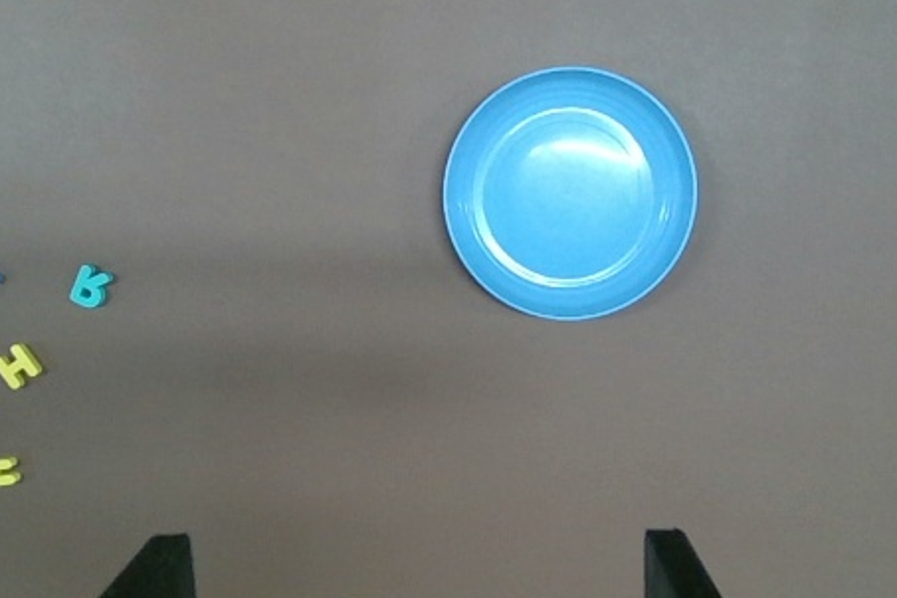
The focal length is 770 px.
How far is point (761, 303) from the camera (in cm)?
62.4
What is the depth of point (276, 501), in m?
0.669
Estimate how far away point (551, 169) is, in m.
0.614
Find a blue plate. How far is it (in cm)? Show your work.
Position in the image: (571, 171)
Opposite edges: (444, 194), (696, 194)
Apparent size = 696 - 444 = 252 px
Real size ≈ 19.6 cm
Depth = focal length * real size / apparent size = 770 * 19.6 / 252 = 59.9 cm
